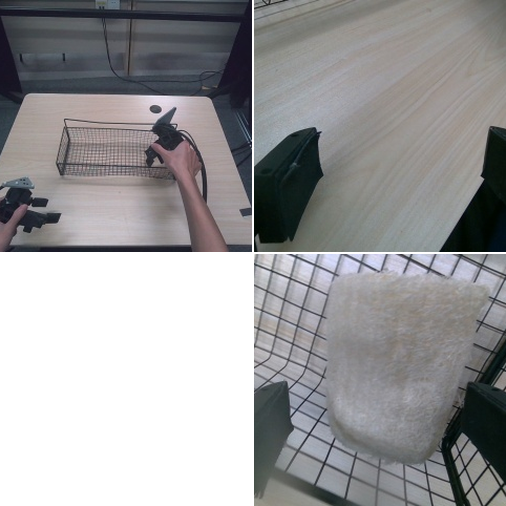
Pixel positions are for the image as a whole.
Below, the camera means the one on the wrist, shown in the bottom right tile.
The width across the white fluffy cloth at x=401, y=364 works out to 0.057 meters.
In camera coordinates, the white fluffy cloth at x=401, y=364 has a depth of 0.083 meters.
